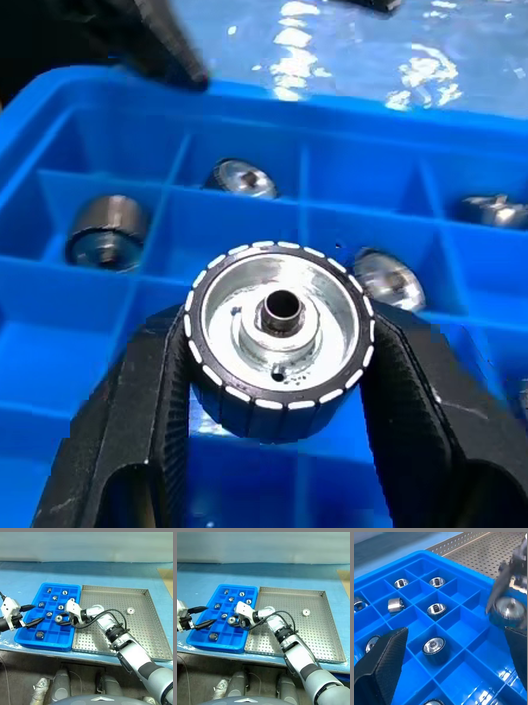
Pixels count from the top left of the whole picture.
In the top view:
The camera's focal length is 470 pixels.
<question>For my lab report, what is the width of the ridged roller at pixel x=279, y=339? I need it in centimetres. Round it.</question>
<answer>Somewhere near 3 cm.</answer>
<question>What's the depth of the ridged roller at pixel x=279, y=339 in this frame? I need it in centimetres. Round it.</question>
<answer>8 cm.</answer>
